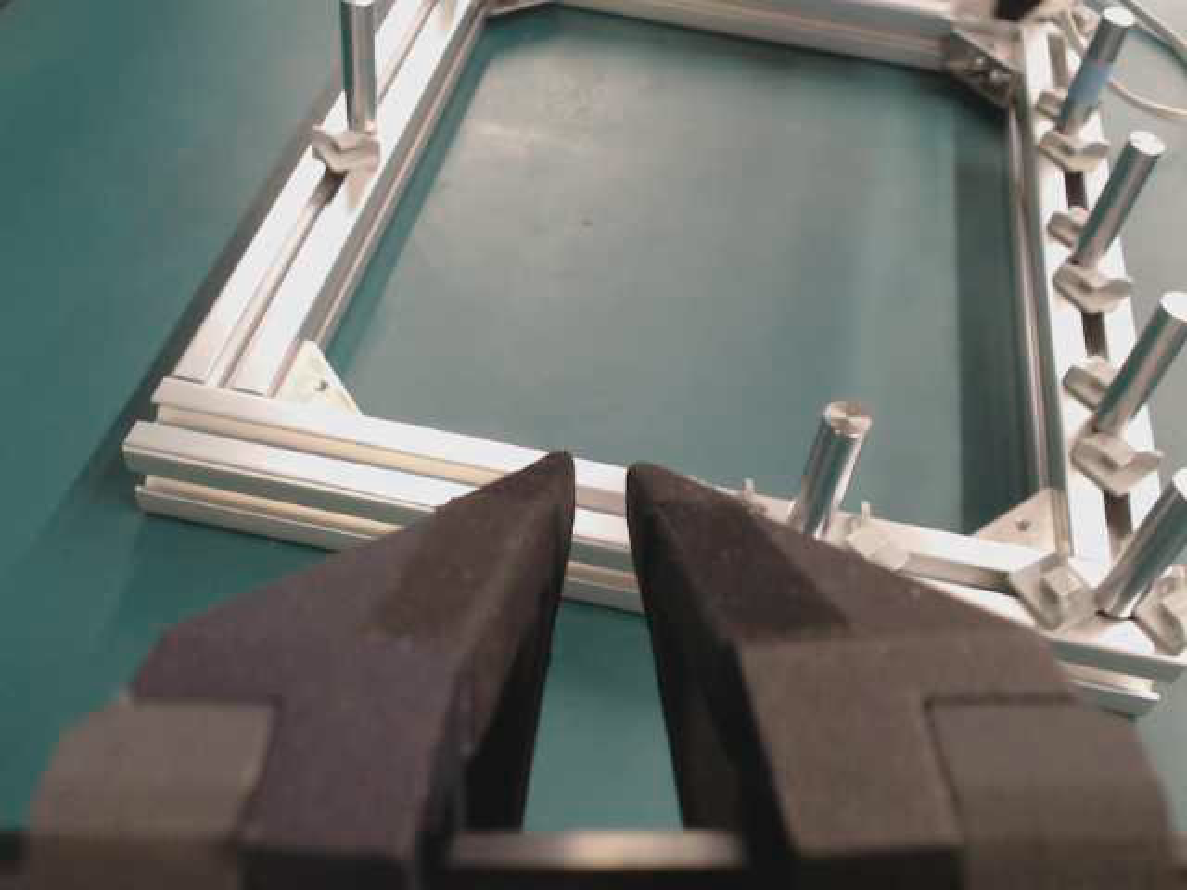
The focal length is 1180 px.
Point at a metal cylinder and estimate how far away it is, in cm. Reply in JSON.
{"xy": [1156, 546], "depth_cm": 31.6}
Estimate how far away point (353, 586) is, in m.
0.095
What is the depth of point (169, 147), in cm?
47.6
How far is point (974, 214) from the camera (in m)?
0.492
